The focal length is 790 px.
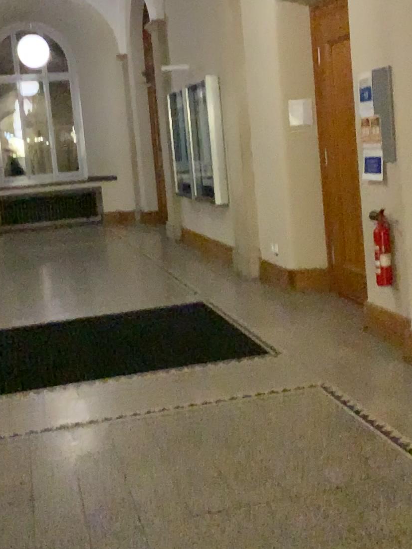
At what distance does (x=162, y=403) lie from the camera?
4.49 m

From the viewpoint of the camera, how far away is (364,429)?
12.7 ft

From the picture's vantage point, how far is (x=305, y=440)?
379 centimetres

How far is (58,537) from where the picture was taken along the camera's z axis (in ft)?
10.00

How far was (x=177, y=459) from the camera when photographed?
3.69 m

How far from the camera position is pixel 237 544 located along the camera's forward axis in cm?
288

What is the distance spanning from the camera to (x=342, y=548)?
2798 mm

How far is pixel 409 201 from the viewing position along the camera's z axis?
4.66 meters
